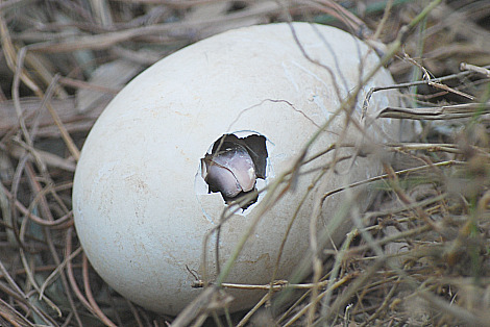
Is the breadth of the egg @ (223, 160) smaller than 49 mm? Nope
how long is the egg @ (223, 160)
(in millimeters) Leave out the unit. 100
